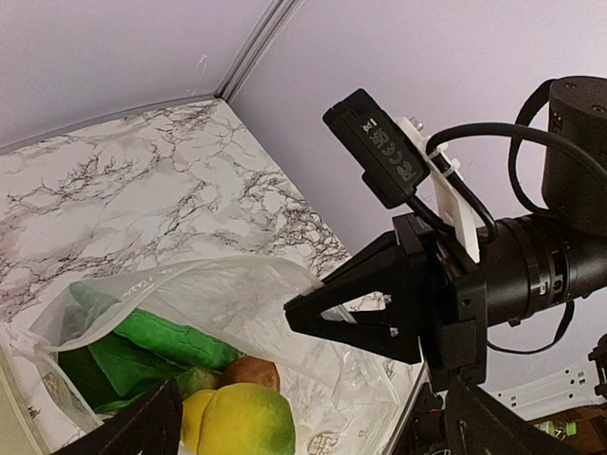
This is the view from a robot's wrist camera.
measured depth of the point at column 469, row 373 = 5.0 inches
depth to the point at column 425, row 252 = 5.6 inches
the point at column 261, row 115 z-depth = 25.7 inches
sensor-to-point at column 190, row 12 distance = 15.5 inches
